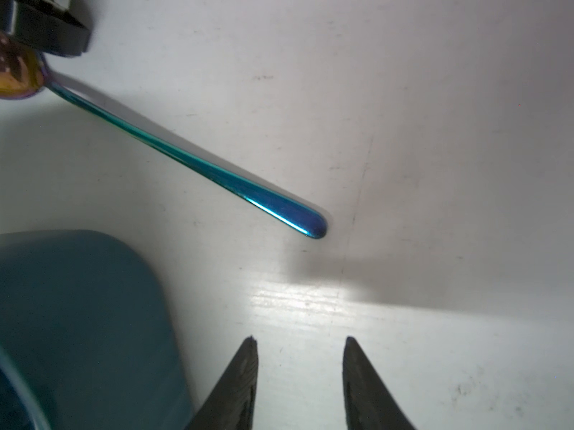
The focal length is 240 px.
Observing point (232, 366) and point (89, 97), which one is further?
point (89, 97)

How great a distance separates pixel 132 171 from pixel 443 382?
17.5cm

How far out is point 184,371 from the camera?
0.146m

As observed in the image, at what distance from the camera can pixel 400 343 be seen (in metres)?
0.111

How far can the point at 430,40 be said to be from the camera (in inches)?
3.25

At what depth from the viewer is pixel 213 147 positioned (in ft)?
0.358

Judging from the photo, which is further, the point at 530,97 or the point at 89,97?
the point at 89,97

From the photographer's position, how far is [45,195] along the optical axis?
0.450 ft

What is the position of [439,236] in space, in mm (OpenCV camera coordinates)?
(61, 8, 96)

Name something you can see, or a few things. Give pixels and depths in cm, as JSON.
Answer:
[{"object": "iridescent spoon", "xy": [187, 161], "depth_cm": 10.9}]

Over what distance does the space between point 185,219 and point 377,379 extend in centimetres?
10.2

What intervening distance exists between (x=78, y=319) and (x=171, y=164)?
0.067 m

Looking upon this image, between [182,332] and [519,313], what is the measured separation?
161mm

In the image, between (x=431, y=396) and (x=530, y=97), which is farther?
(x=431, y=396)

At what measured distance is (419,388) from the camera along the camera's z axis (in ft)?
0.372

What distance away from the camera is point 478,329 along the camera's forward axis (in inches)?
3.97

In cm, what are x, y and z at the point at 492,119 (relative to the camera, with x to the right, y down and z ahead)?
(7.2, -3.1, 8.3)

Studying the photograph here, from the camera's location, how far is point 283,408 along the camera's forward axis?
0.135m
